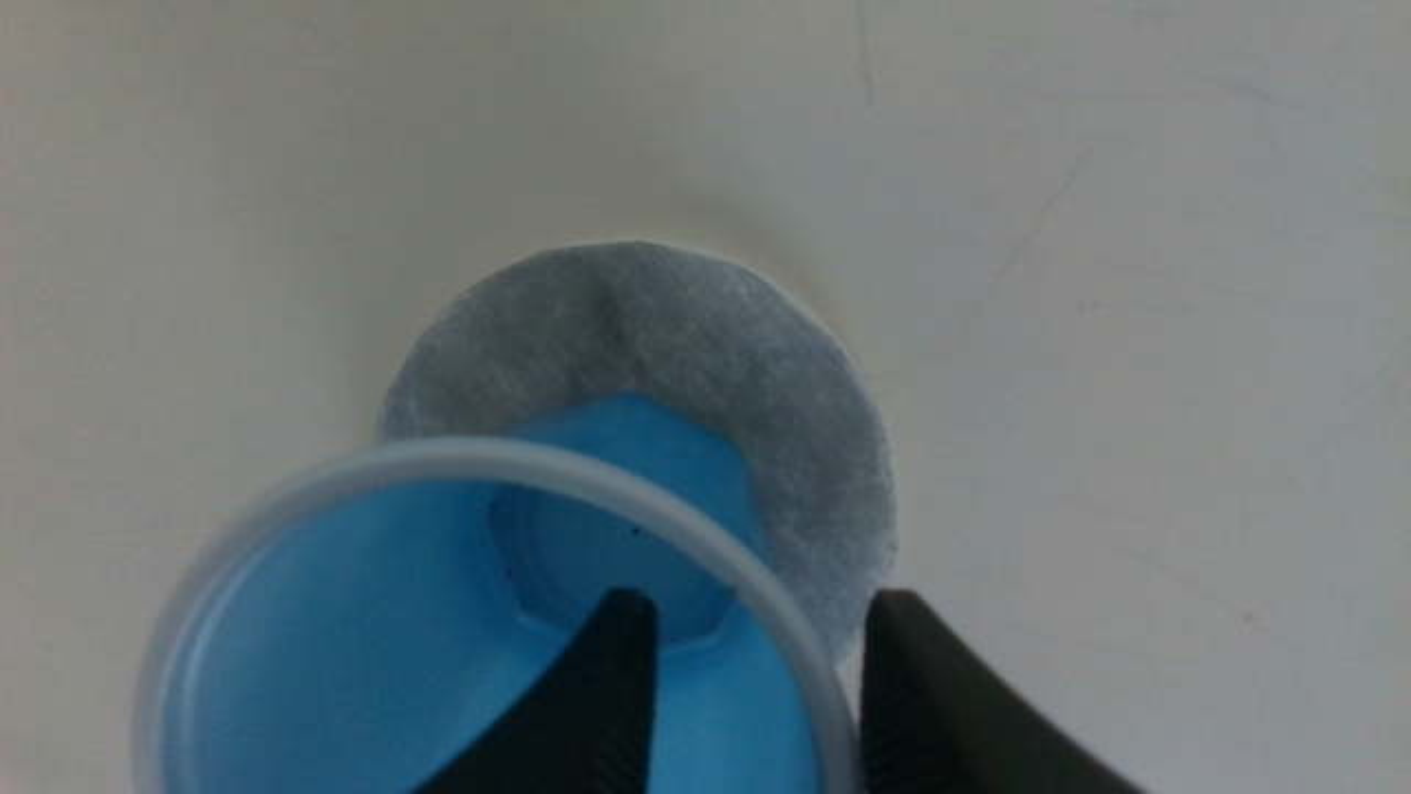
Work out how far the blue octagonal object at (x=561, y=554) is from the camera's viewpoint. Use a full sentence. Measured from the camera, the blue octagonal object at (x=561, y=554) is 0.183 metres away.
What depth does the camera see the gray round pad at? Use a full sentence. The image puts the gray round pad at a depth of 0.171 metres.
